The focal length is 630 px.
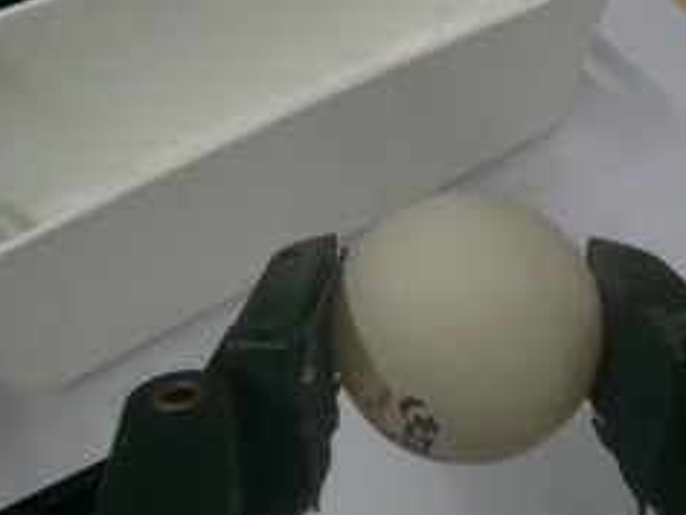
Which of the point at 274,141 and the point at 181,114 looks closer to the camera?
the point at 274,141

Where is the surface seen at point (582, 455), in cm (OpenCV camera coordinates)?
(8.8, 7.2, 22.4)

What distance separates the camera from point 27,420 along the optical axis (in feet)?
0.83

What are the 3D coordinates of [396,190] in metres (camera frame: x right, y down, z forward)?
(0.022, -0.027, 0.258)

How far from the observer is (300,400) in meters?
0.08

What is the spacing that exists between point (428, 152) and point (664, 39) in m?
0.17

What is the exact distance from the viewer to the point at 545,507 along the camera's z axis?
0.712ft

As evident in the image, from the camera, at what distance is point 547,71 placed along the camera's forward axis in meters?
0.24

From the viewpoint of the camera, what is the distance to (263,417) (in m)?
0.08

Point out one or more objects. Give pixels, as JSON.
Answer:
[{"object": "cream ball", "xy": [469, 327]}]

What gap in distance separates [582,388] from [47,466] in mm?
220

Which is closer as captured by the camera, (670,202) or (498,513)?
(498,513)

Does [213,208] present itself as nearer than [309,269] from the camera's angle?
No

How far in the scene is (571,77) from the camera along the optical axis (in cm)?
25.5

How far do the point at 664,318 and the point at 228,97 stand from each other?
0.833 ft

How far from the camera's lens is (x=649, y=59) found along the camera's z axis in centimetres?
31.2

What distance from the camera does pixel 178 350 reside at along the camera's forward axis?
0.852ft

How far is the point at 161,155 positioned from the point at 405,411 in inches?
9.76
